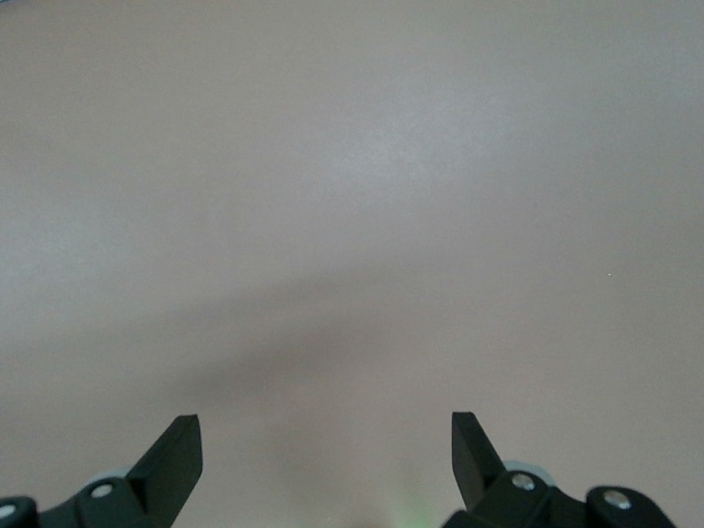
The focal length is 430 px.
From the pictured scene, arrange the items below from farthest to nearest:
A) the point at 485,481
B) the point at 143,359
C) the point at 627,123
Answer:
1. the point at 143,359
2. the point at 627,123
3. the point at 485,481

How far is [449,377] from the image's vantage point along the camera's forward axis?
0.663 m

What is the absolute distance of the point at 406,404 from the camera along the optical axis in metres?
0.670

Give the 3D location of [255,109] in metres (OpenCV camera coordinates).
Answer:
(-0.143, -0.226, 0.613)

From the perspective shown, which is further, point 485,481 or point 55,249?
point 55,249

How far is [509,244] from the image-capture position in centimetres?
63.5

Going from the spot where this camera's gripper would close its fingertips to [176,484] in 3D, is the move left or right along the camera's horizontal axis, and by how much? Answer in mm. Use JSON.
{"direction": "left", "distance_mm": 45}

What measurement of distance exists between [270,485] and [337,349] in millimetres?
256

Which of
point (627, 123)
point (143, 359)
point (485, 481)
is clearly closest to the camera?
point (485, 481)

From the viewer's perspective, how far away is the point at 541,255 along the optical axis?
25.08 inches

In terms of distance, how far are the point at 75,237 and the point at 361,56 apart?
50.3 cm

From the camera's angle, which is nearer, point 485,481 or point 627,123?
point 485,481

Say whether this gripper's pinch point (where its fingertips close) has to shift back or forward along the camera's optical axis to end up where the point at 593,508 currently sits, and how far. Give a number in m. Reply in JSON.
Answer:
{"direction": "back", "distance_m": 0.069}

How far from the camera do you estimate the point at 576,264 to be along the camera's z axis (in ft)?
2.095

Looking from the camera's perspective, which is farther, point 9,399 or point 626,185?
point 9,399

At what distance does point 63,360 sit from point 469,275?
0.646 metres

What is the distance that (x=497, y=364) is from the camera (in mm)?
660

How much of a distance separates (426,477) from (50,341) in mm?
635

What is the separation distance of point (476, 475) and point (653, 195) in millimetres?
670

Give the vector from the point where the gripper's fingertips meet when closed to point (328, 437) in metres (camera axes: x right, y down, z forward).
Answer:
(-0.031, 0.214, 0.514)

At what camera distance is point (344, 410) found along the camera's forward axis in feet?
2.204

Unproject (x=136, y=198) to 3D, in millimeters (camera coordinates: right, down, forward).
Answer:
(-325, -100, 632)

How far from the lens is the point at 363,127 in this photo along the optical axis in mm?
615

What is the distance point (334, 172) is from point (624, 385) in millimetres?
559

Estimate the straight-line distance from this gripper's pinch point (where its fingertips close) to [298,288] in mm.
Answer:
491

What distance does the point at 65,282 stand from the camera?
0.649 meters

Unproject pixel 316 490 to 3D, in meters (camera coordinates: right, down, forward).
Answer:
(-0.063, 0.365, 0.689)
